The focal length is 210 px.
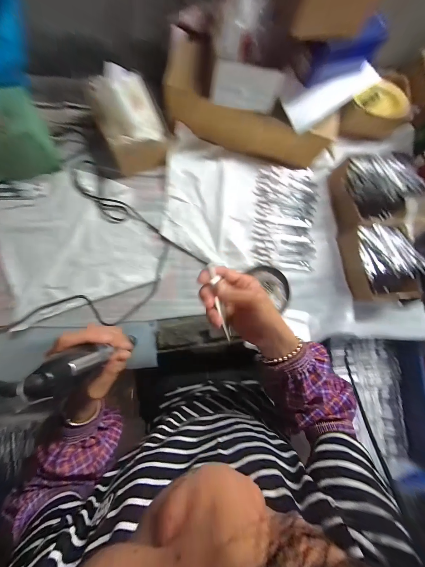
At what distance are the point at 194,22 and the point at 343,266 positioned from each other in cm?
55.0

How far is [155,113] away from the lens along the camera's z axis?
1.386 feet

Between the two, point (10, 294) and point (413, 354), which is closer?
point (10, 294)

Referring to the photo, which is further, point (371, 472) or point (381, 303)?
point (381, 303)

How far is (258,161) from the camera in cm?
47.1

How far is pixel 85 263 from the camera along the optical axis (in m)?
0.42

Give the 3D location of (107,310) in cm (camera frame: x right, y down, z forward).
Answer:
(-20.5, 5.3, 41.6)

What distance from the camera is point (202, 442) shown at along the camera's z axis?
0.947ft

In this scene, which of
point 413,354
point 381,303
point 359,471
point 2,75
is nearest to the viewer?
point 359,471

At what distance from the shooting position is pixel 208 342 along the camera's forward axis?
44.0 centimetres

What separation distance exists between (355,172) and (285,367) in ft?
1.38

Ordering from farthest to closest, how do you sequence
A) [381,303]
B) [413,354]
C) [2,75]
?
[413,354], [381,303], [2,75]

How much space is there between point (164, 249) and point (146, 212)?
0.09m

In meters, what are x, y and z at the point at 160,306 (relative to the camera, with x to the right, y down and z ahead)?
(-0.107, 0.047, 0.436)

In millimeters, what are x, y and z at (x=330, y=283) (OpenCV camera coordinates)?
(268, 0, 482)

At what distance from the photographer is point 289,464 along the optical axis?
0.25 m

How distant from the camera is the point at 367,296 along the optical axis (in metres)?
0.44

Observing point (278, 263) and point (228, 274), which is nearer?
point (228, 274)

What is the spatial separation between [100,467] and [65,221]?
42.4 cm

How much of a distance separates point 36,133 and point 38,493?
21.67 inches

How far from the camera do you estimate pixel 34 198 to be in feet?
1.37

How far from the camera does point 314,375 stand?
29.7 cm

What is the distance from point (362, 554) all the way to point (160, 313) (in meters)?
0.38
